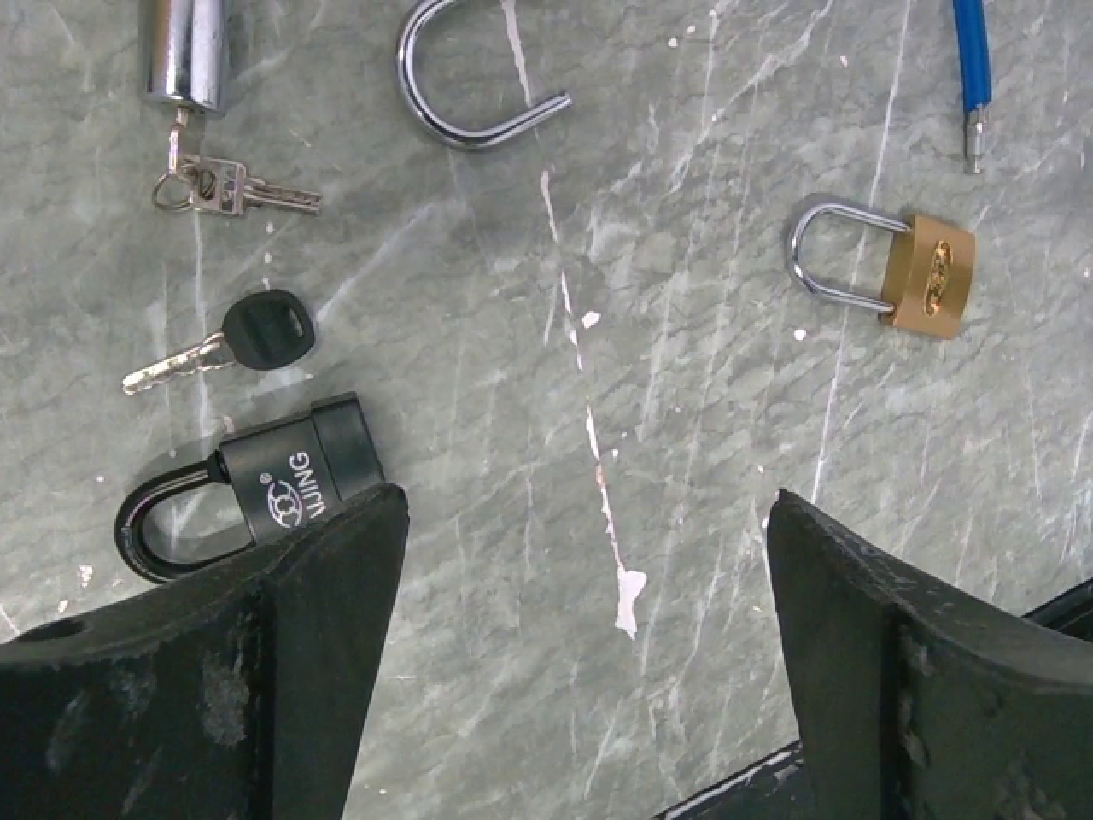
**Suppose the image were accidentally flipped horizontally. Would the cylinder near [183, 46] then show up to the right or left of the brass padlock?**
Right

**Copying the photo's arrangement of the key near [227, 192] and the brass padlock onto a shelf, which side would the brass padlock occupy, left or right?**
Right

**To get the key near [227, 192] sharp after focusing on the brass padlock, would the focus have to move farther out?**
No

**Would the key near [227, 192] need a longer hook than the brass padlock to pull it in to the camera?**
No

